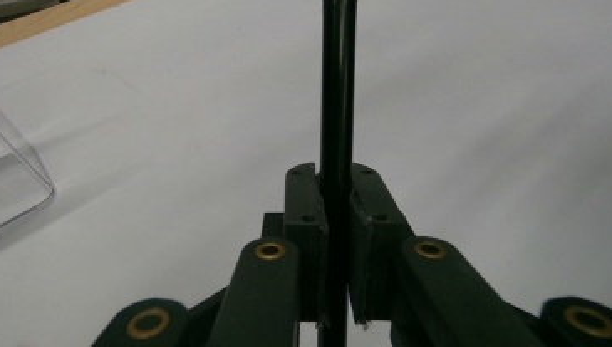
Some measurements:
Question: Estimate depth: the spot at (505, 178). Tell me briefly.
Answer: Relative to the camera, the spot at (505, 178) sits at a depth of 21.4 cm.

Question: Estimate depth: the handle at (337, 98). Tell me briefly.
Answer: Relative to the camera, the handle at (337, 98) sits at a depth of 7.9 cm.

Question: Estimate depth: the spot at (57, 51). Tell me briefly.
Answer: Relative to the camera, the spot at (57, 51) sits at a depth of 30.3 cm.

